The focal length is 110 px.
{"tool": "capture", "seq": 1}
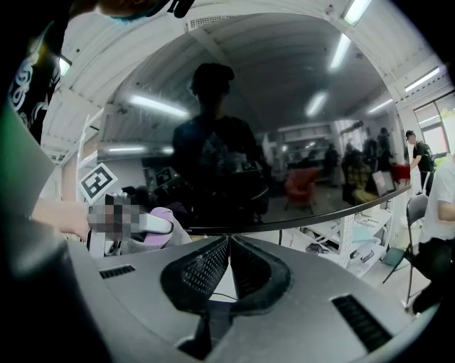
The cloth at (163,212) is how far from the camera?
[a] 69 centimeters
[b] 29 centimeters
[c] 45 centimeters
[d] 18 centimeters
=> d
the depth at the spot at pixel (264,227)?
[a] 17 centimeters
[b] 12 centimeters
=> a
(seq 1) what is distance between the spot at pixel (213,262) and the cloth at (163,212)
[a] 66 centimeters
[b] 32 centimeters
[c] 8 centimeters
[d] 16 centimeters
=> d
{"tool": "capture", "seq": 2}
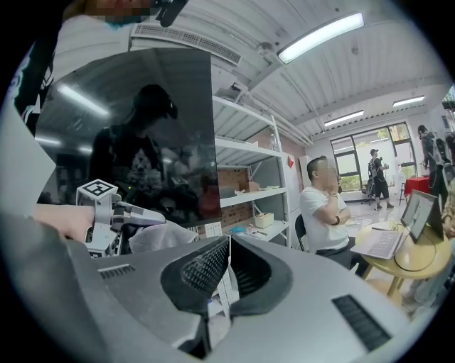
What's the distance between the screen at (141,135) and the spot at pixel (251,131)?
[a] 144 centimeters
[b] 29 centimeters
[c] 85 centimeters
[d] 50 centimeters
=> a
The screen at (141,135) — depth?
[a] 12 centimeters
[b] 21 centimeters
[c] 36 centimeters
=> b
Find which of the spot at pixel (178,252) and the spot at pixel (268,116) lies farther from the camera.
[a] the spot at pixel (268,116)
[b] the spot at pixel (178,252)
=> a
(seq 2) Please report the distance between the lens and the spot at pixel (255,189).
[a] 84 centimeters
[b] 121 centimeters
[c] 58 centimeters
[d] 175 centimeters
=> b
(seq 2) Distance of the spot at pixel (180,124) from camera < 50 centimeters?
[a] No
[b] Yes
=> b
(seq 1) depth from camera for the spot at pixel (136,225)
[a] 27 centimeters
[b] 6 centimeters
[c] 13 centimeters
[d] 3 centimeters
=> c
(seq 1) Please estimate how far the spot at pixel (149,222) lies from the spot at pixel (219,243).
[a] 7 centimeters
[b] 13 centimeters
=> b
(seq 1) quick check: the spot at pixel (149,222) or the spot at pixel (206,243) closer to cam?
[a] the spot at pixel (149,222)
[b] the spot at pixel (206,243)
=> b
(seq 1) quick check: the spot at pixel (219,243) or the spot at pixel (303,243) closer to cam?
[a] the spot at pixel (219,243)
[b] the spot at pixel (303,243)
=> a
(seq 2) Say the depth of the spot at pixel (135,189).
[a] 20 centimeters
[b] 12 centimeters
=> a
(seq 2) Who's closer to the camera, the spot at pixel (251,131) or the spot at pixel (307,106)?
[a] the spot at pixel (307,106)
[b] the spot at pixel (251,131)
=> b
